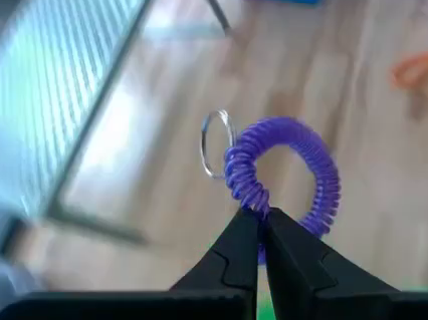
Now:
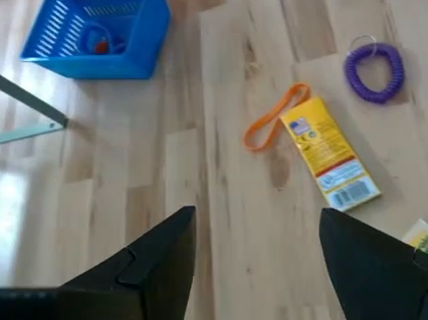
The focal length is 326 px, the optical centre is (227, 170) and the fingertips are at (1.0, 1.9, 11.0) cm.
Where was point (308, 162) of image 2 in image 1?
out of view
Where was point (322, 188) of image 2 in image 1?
out of view
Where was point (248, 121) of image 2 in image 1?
[403, 57]
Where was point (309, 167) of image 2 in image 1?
out of view
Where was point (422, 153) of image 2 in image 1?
out of view
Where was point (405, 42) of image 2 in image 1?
out of view
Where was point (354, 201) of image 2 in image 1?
out of view
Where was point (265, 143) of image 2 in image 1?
[414, 79]
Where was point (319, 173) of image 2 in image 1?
out of view
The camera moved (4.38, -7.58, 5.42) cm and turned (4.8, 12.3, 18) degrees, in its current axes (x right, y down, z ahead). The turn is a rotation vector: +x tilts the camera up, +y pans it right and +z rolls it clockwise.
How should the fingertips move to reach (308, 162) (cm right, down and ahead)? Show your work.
Match in image 1: out of view, so can't triangulate
Estimated depth ≈ 26.0 cm
Right of the camera = (x - centre x) · depth / focal length = (308 - 227) · 26.0 / 326 = 6.5 cm
Down from the camera = (y - centre y) · depth / focal length = (162 - 170) · 26.0 / 326 = -0.6 cm
From the fingertips = (right, down, depth) - fingertips = (6.5, -0.6, 26.0) - (1.0, 1.9, 11.0) = (5.5, -2.5, 15.0) cm
Is that point where the fingertips would close? no
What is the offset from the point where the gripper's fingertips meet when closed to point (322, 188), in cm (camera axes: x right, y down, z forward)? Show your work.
Match in image 1: out of view, so can't triangulate
Estimated depth ≈ 25.1 cm
Right of the camera = (x - centre x) · depth / focal length = (322 - 227) · 25.1 / 326 = 7.3 cm
Down from the camera = (y - centre y) · depth / focal length = (188 - 170) · 25.1 / 326 = 1.4 cm
From the fingertips = (right, down, depth) - fingertips = (7.3, 1.4, 25.1) - (1.0, 1.9, 11.0) = (6.3, -0.5, 14.1) cm
Is that point where the fingertips would close? no
